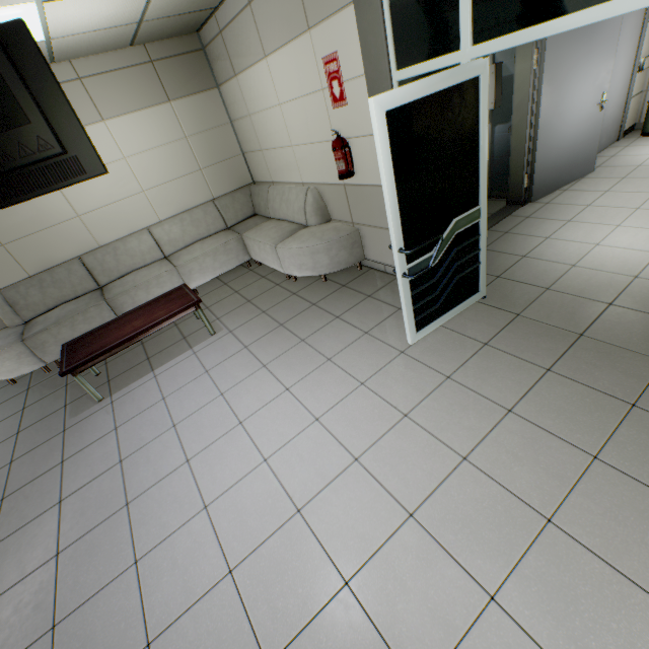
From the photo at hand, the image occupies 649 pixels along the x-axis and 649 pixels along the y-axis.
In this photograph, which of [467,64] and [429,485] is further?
[467,64]

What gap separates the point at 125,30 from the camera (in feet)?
12.7

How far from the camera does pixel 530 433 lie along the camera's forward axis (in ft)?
6.87

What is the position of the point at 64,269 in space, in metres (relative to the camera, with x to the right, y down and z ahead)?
(-3.88, -0.82, 4.84)

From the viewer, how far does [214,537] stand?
6.91ft

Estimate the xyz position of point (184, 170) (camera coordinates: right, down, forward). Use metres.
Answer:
(-2.34, -2.56, 5.41)

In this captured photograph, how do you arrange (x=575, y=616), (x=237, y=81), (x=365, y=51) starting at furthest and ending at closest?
1. (x=237, y=81)
2. (x=365, y=51)
3. (x=575, y=616)

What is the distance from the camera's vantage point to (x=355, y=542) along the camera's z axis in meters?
1.87

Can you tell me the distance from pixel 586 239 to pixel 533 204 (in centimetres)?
133

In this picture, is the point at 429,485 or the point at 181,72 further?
the point at 181,72

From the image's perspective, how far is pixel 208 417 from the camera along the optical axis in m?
3.01

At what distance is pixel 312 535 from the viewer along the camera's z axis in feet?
6.42

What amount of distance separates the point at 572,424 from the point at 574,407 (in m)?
0.15

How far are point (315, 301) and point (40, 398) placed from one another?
3.70 metres

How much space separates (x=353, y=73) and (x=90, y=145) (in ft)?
7.77

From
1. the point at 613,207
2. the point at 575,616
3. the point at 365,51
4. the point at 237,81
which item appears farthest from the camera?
the point at 237,81

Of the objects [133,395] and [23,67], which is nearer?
[23,67]

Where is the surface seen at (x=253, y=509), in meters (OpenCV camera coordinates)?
(-0.48, 1.25, 2.19)

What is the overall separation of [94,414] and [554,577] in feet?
13.5

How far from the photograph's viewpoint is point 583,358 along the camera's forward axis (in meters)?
2.43

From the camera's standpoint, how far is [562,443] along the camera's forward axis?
1.99 metres

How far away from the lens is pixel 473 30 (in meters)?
2.18

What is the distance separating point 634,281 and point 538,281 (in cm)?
72
